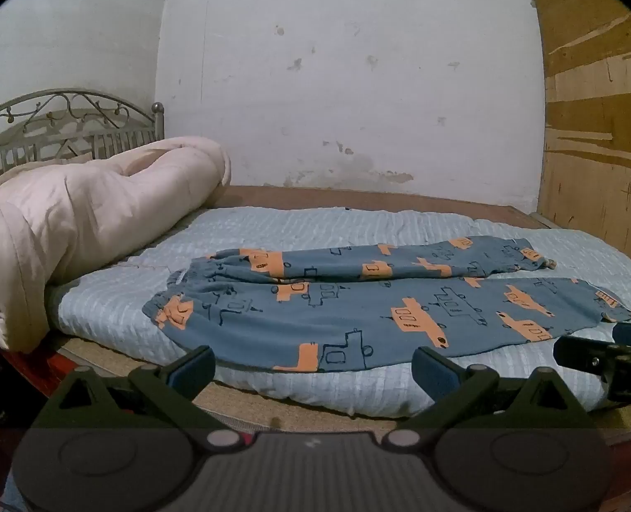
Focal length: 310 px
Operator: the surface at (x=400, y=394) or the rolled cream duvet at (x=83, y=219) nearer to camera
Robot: the surface at (x=400, y=394)
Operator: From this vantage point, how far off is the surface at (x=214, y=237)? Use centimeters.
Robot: 59.3cm
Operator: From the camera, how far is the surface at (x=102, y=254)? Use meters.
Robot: 0.435m
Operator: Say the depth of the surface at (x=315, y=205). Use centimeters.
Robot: 117.5cm
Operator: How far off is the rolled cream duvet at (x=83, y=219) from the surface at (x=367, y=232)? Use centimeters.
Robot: 53.1cm
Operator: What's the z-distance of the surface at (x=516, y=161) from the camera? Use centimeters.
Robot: 132.1cm
